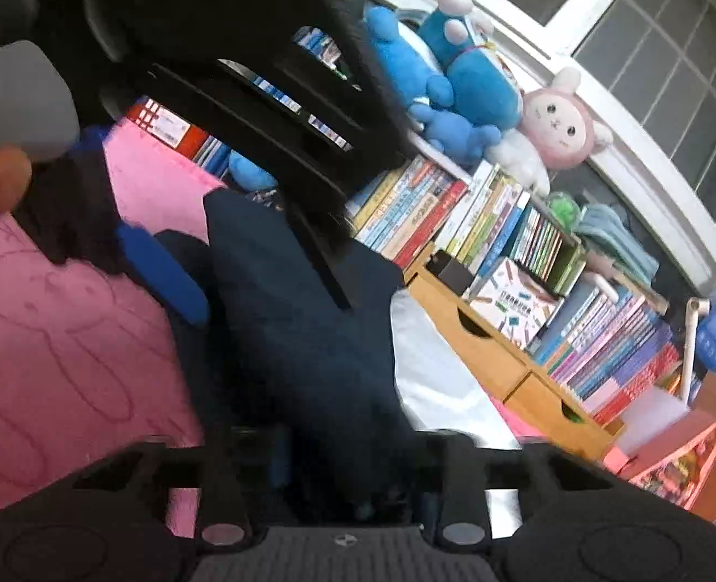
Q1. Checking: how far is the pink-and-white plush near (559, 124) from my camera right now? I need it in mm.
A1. approximately 624 mm

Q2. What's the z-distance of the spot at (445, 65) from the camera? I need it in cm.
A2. approximately 59.4 cm

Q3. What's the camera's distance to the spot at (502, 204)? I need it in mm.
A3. approximately 639 mm

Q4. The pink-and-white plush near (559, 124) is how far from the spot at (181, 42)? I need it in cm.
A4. approximately 71.1 cm

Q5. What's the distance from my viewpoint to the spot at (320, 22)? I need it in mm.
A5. approximately 77 mm

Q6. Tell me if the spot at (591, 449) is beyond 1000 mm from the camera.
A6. no

